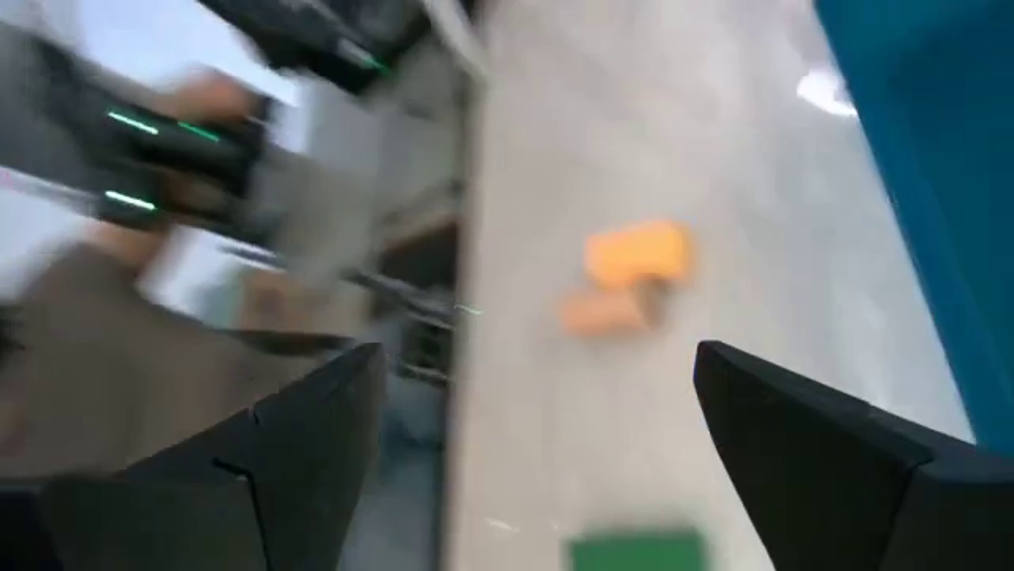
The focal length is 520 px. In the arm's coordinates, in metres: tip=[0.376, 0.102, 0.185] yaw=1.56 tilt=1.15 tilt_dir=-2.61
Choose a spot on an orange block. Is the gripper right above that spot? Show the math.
Orange block: at (642, 252)
Going straight down, the gripper lands at: (855, 471)
Offset right in the image ≈ -0.067 m
Offset up in the image ≈ 0.131 m
Image right, in the arm's axes = (cos(yaw), sin(yaw)) = (cos(1.56), sin(1.56)) = (0.011, 1.000)
Image up, in the arm's axes = (-sin(yaw), cos(yaw)) = (-1.000, 0.011)
Move = offset right · image right + offset up · image up = -0.067 · (0.011, 1.000) + 0.131 · (-1.000, 0.011) = (-0.132, -0.066) m
Target = tip + move = (0.376, 0.102) + (-0.132, -0.066) = (0.244, 0.036) m
Distance to move = √((-0.132)² + (-0.066)²) = 0.148 m
Lined up (within 0.02 m)? 0.148 ≥ 0.02, so no
